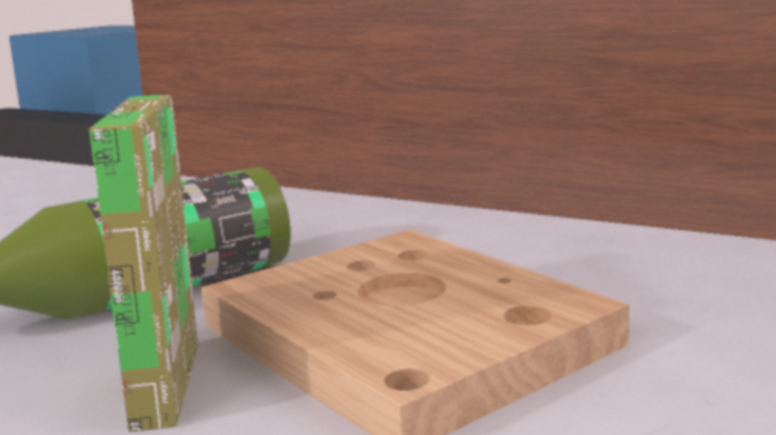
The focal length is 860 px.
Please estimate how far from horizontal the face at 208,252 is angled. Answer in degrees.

82

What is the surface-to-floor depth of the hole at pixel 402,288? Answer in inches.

0.3

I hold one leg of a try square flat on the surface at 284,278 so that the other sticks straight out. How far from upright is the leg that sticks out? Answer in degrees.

0

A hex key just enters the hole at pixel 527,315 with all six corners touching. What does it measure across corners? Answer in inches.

1.0

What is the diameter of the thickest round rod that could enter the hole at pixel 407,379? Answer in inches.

0.8

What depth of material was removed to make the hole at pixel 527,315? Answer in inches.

0.3

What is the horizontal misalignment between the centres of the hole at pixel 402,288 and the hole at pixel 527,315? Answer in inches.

3.1

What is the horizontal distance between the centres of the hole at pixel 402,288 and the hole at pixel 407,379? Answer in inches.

4.3

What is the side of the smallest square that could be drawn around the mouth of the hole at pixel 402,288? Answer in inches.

2.0

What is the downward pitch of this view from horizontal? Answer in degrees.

17

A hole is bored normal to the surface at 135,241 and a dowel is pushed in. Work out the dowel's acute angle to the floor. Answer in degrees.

0

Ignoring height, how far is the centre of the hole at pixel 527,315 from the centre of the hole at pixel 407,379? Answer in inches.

3.5

